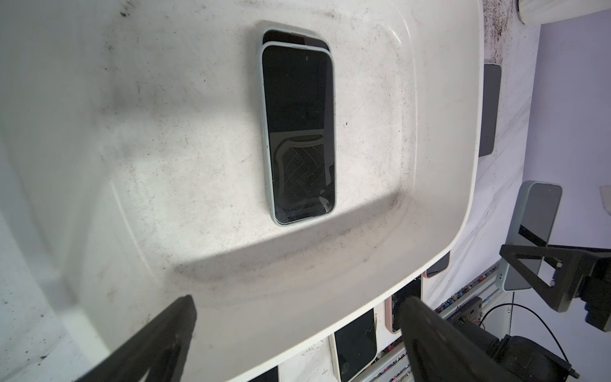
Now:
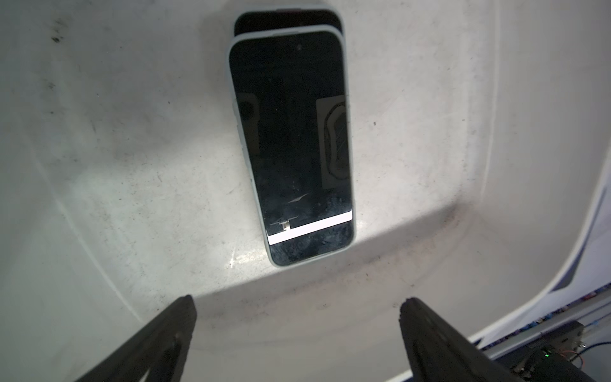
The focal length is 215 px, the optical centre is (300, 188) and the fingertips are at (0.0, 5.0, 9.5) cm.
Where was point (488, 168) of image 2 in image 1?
[416, 165]
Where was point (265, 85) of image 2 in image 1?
[282, 81]
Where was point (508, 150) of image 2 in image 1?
[426, 152]
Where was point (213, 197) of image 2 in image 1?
[228, 163]
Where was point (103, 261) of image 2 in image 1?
[125, 208]
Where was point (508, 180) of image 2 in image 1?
[428, 172]
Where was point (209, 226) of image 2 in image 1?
[221, 188]
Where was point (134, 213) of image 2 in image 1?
[158, 169]
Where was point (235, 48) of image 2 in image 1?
[266, 49]
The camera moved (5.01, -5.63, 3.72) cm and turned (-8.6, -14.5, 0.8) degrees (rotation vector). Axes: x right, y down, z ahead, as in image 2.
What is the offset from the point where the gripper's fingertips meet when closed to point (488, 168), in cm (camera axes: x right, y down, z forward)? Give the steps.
In image 1: (416, 165)
Lens distortion: small
Without the rotation = (416, 165) rotated by (8.6, 14.5, -0.8) degrees = (505, 121)
Disparity in y = 121 - 168 = -47 px
Pixels from centre = 121 - 188 = -67 px
Depth = (focal length × move down - pixels from centre × move ahead) / disparity = (215 × (-5.63) - (-67) × 3.72) / (-47) = (-1210.45 - (-249.24)) / (-47) = -961.21 / (-47) = 20.5 cm
Right of the camera = (x - centre x) × depth / focal length = (488 - 300) × 20.5 / 215 = 17.9 cm
Down from the camera = (y - centre y) × depth / focal length = (168 - 188) × 20.5 / 215 = -1.9 cm
Offset = (right, down, depth) - fingertips = (17.9, -1.9, 20.5) - (0.0, 5.0, 9.5) = (17.9, -6.9, 11.0) cm
Would the fingertips close on that exact spot? no
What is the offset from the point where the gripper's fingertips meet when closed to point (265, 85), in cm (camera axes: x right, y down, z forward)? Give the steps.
In image 1: (282, 81)
Lens distortion: small
Without the rotation = (282, 81) rotated by (8.6, 14.5, -0.8) degrees = (336, 35)
Disparity in x = 336 - 265 = 71 px
Pixels from centre = 336 - 300 = 36 px
Depth = (focal length × move right - pixels from centre × move ahead) / disparity = (215 × 5.01 - 36 × 3.72) / 71 = (1077.15 - 133.92) / 71 = 943.23 / 71 = 13.3 cm
Right of the camera ≈ -2.2 cm
Down from the camera ≈ -6.0 cm
Offset = (right, down, depth) - fingertips = (-2.2, -6.0, 13.3) - (0.0, 5.0, 9.5) = (-2.2, -11.0, 3.8) cm
Would the fingertips close on that exact spot? no
